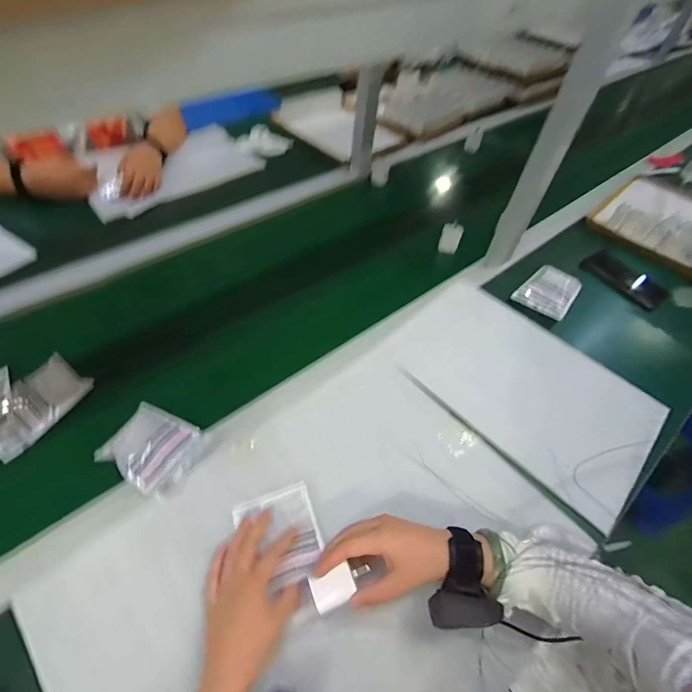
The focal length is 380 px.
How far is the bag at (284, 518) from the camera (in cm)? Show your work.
Edges: (266, 494), (297, 582)
Actual span ≈ 11.1 cm
Apparent span = sqrt((297 - 266)^2 + (582 - 494)^2) = 93 px
Distance from the camera = focal length * actual span / apparent span = 380 * 11.1 / 93 = 45.4 cm
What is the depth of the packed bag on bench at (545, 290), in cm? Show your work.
Edges: (520, 286), (569, 310)
Actual span ≈ 10.8 cm
Apparent span = sqrt((569 - 520)^2 + (310 - 286)^2) = 55 px
Distance from the camera = focal length * actual span / apparent span = 380 * 10.8 / 55 = 74.6 cm
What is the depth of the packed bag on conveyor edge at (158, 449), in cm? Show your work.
Edges: (120, 428), (188, 475)
Actual span ≈ 11.1 cm
Apparent span = sqrt((188 - 120)^2 + (475 - 428)^2) = 83 px
Distance from the camera = focal length * actual span / apparent span = 380 * 11.1 / 83 = 50.8 cm
